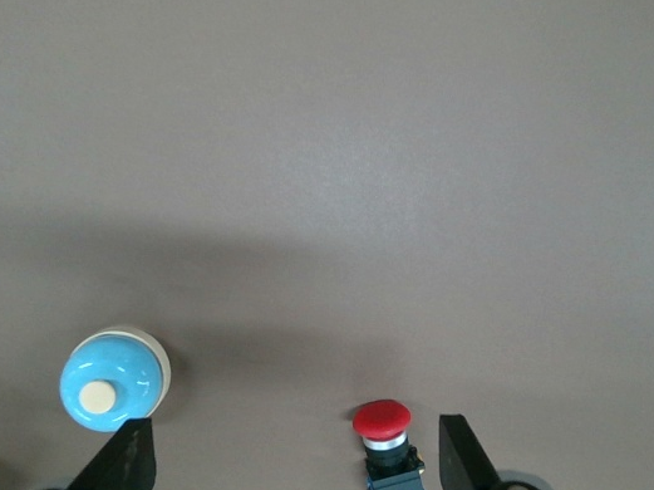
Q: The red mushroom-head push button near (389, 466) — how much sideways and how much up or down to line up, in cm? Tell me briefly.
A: Just 5 cm to the right and 10 cm down.
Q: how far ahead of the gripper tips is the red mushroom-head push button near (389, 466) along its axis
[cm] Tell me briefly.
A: 14 cm.
